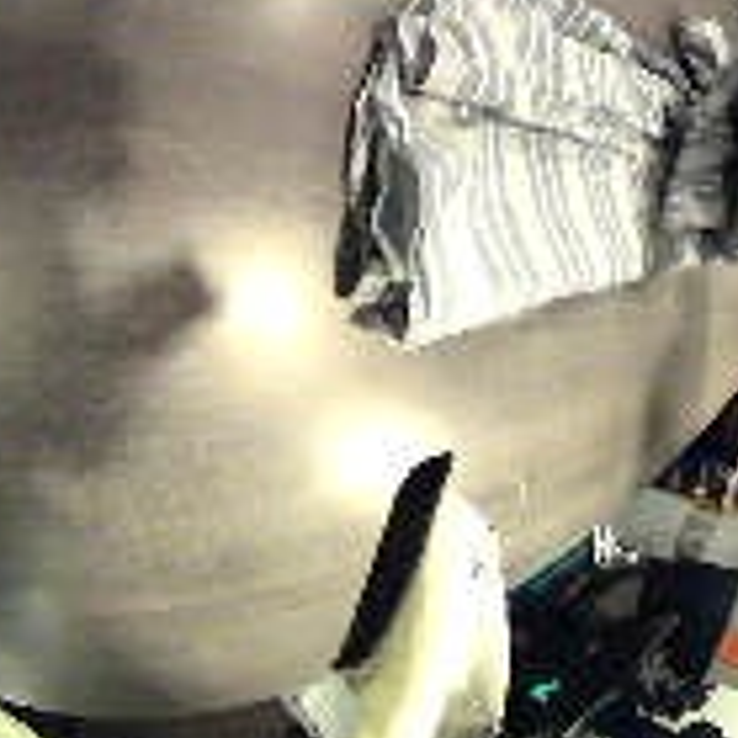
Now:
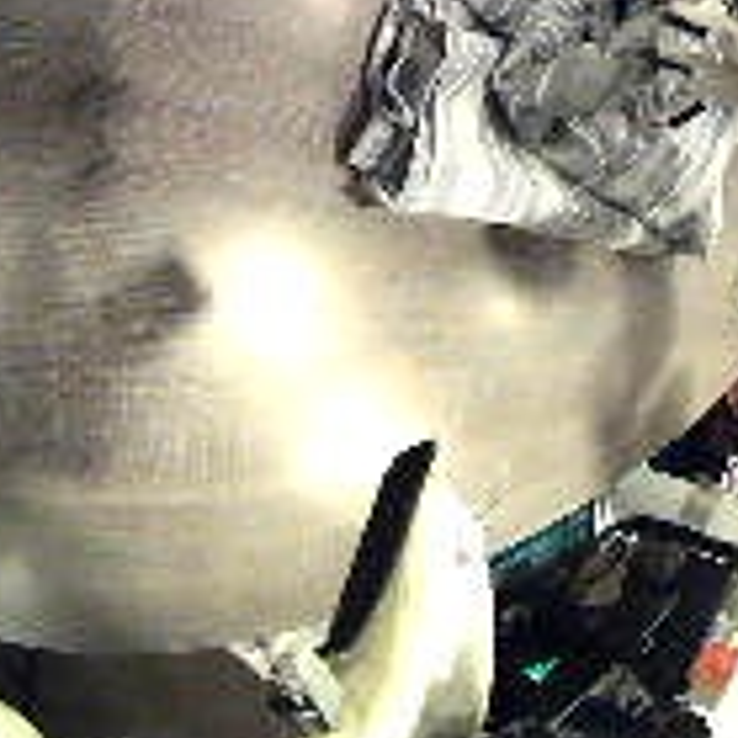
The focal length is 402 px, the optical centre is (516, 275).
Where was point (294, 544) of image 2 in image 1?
[278, 627]
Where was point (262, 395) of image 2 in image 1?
[222, 516]
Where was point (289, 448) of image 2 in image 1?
[257, 555]
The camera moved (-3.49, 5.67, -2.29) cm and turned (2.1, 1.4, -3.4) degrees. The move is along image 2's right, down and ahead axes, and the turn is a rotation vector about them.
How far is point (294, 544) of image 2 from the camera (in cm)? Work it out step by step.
Match in image 1: (278, 627)
Lens distortion: too large to triangulate
Depth ~ 16.7 cm
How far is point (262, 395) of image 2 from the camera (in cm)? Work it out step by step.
Match in image 1: (222, 516)
Lens distortion: too large to triangulate
Depth ~ 15.9 cm
